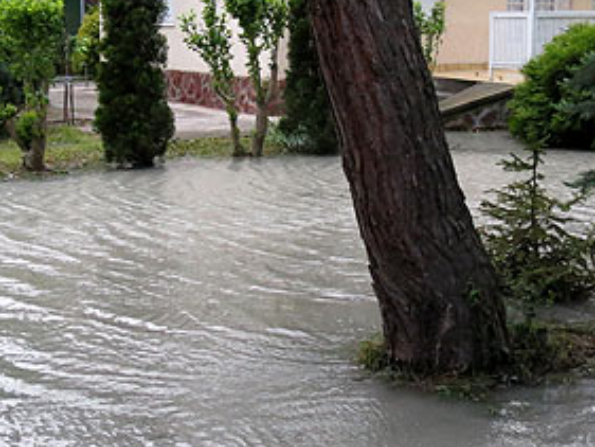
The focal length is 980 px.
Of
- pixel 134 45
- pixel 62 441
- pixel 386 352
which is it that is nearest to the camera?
pixel 62 441

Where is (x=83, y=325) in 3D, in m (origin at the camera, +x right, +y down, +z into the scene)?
(-1.16, 0.54, 5.32)

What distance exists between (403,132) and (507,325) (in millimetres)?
1088

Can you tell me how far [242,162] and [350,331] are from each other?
6.21 m

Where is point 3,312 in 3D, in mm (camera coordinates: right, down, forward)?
(-1662, 498, 5537)

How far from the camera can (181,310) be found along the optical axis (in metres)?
5.58

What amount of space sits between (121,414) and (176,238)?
3.30 m

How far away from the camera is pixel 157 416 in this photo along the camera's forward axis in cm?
411

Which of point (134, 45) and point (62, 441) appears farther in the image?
point (134, 45)

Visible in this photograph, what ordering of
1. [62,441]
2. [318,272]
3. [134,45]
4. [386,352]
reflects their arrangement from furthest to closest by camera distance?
[134,45]
[318,272]
[386,352]
[62,441]

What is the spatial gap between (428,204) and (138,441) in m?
1.50

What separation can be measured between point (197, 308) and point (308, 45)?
639 cm

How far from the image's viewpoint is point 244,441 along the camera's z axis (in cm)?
386

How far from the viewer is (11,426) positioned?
13.1 feet

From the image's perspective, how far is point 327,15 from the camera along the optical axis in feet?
12.9

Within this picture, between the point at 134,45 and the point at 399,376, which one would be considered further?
the point at 134,45

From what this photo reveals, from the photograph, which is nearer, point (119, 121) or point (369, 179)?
point (369, 179)

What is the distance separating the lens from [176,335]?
514 cm

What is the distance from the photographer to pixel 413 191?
4.07 metres

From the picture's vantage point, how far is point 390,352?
14.8 feet

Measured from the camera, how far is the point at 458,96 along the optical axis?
1409 centimetres

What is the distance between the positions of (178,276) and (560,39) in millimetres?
7270

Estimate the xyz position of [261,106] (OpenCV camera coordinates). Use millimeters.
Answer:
(-425, -1370, 11448)
